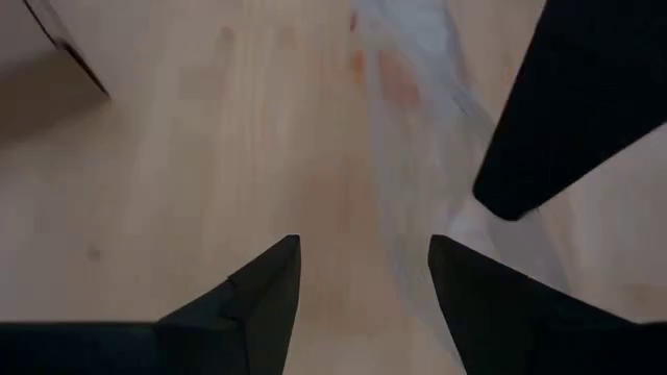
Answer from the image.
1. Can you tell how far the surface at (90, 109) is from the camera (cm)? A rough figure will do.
19 cm, roughly.
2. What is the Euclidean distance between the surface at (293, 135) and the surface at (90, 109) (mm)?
Estimated: 118 mm.
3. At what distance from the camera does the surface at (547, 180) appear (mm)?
I'd estimate 72 mm.
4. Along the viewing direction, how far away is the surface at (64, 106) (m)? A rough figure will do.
Close to 0.18 m.
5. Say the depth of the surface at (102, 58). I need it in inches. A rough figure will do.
Approximately 8 in.
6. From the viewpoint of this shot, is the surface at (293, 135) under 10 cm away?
no
